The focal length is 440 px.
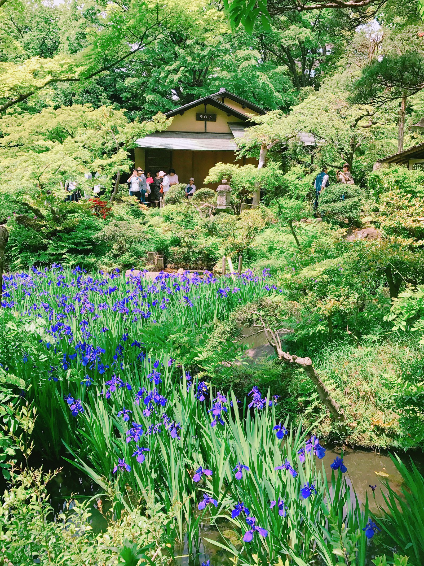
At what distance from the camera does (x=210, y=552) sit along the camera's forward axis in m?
2.29

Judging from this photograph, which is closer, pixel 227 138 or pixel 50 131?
pixel 50 131

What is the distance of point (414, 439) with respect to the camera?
281 centimetres

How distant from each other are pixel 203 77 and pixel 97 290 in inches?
764

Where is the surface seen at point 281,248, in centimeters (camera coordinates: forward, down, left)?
(772, -61, -123)

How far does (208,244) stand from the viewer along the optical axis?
9.12 meters

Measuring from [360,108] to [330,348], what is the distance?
1048 cm

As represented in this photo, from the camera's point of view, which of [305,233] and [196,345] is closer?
[196,345]

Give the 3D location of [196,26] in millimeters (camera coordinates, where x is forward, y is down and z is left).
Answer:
(15555, -9123, 561)

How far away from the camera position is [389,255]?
412 centimetres

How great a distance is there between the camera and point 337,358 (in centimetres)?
409

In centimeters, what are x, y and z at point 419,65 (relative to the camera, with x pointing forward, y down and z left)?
(538, -267, -256)

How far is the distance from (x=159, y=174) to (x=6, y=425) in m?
13.0

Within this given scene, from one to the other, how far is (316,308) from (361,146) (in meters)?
12.7

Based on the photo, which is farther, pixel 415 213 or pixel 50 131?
pixel 50 131

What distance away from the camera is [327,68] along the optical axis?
961 inches

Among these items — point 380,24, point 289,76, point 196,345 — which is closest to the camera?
point 196,345

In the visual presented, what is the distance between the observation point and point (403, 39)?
6391 mm

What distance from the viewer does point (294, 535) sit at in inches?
75.1

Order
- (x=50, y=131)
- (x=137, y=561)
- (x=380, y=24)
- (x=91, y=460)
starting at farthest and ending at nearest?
(x=380, y=24)
(x=50, y=131)
(x=91, y=460)
(x=137, y=561)

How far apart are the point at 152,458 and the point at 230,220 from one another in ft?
19.8

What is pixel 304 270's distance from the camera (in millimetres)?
4246

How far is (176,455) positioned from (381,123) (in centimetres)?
1342
